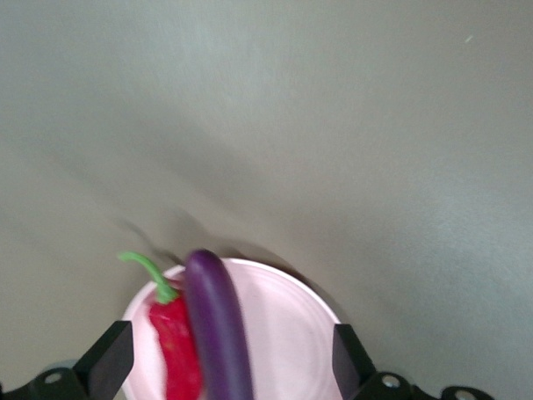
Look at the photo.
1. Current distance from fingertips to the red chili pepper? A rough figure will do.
My estimate: 12 centimetres.
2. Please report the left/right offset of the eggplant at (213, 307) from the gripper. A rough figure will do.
That's 2 centimetres left.
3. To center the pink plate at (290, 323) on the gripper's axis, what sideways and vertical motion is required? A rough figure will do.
Move the gripper 4 centimetres right and 4 centimetres down.
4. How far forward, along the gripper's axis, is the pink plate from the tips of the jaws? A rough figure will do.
12 centimetres from the fingertips.
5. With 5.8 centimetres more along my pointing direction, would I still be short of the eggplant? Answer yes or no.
yes
